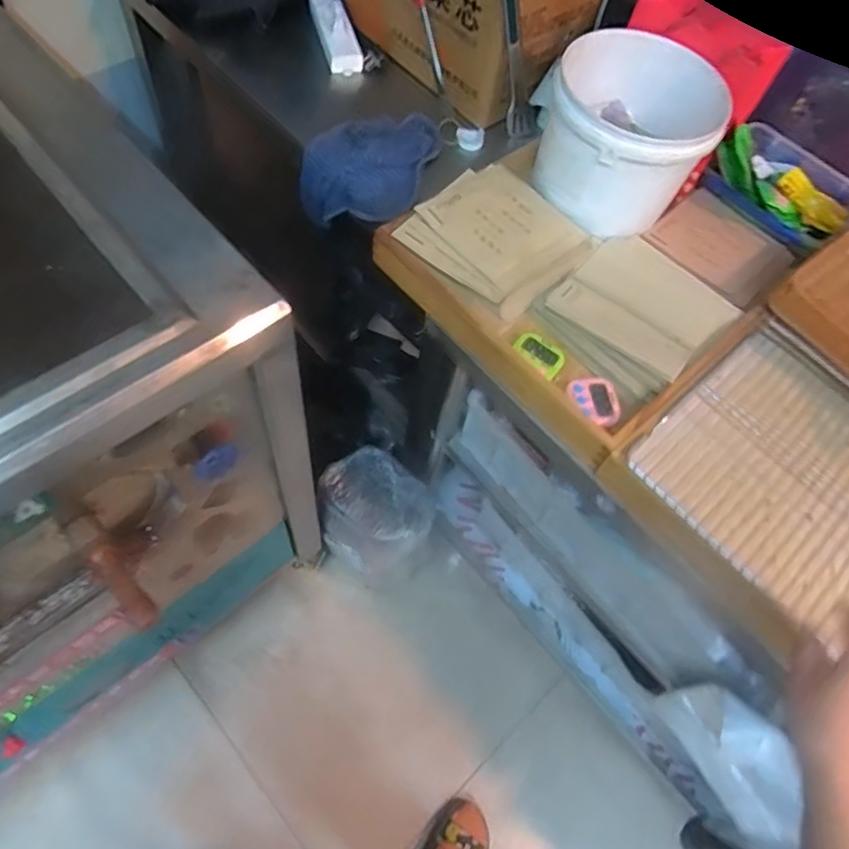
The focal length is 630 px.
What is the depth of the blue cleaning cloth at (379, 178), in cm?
97.1
